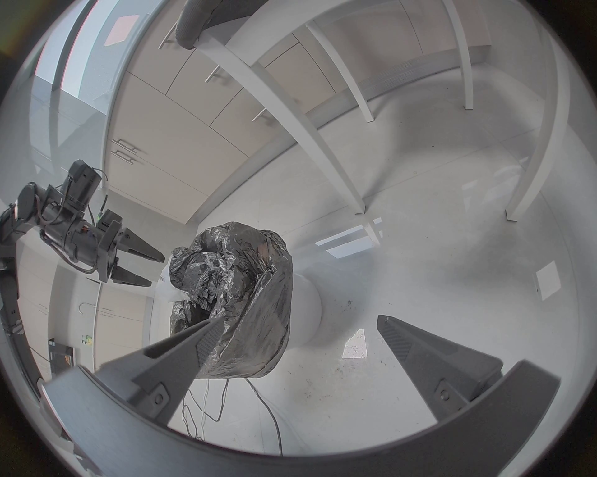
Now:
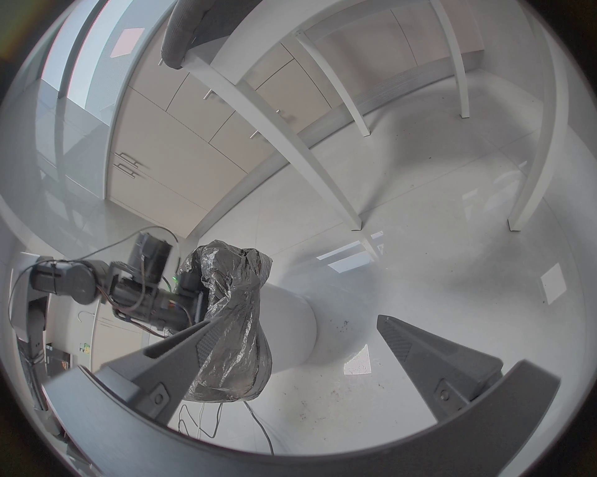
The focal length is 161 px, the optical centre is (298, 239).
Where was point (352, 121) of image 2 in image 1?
[356, 106]
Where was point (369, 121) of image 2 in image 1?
[373, 107]
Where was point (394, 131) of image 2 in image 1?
[398, 118]
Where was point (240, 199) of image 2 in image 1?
[240, 184]
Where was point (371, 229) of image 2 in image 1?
[374, 213]
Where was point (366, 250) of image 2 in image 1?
[368, 234]
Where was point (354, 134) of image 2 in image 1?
[358, 119]
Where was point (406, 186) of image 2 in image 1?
[409, 172]
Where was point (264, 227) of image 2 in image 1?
[266, 211]
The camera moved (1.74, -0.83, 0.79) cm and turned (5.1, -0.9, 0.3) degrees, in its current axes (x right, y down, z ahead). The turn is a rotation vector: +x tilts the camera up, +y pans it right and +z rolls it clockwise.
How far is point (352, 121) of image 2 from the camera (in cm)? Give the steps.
Same point in image 1: (356, 106)
Lens distortion: too large to triangulate
Depth ≈ 56.1 cm
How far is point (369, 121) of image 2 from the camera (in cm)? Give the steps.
Same point in image 1: (373, 107)
Lens distortion: too large to triangulate
Depth ≈ 50.0 cm
